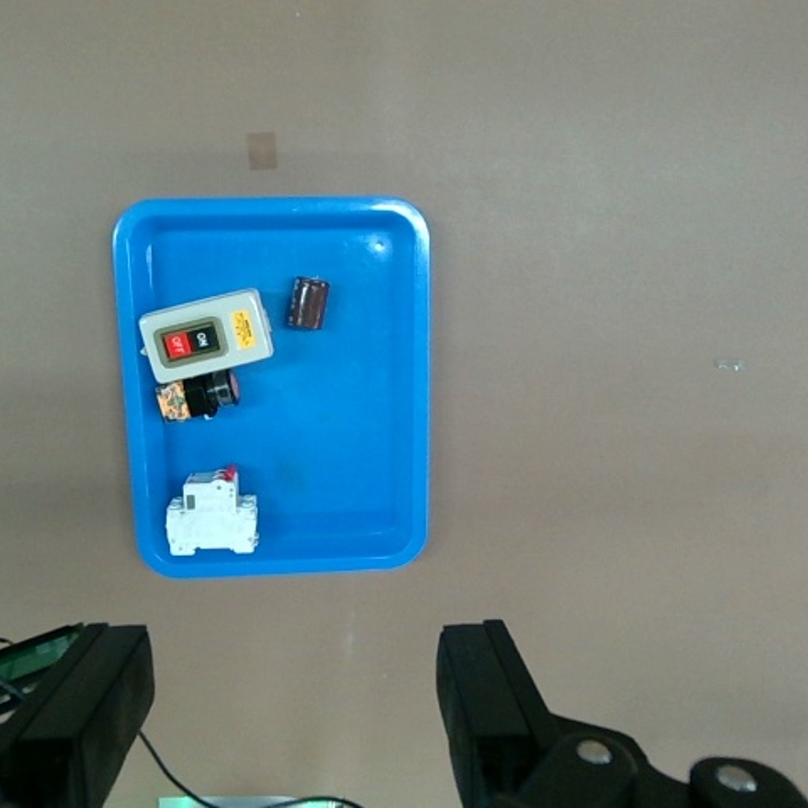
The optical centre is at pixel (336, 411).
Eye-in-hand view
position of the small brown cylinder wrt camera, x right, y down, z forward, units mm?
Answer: (-22, -100, 555)
